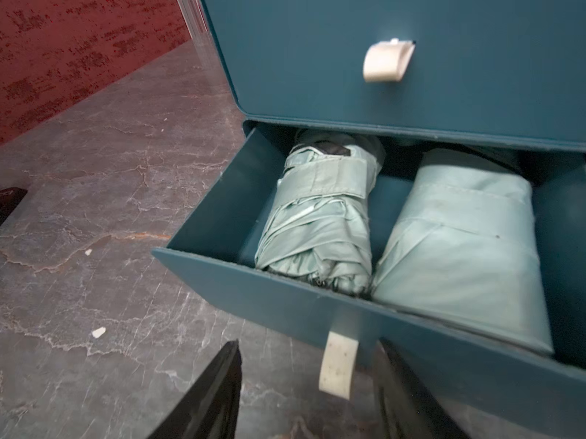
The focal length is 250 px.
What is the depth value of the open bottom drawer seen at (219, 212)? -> Looks like 0.161 metres.
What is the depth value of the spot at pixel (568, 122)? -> Looks like 0.094 metres.
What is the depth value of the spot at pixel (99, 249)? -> Looks like 0.219 metres.
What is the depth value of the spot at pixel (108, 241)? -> Looks like 0.223 metres.
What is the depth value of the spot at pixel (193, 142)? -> Looks like 0.303 metres.
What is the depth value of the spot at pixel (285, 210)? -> Looks like 0.141 metres.
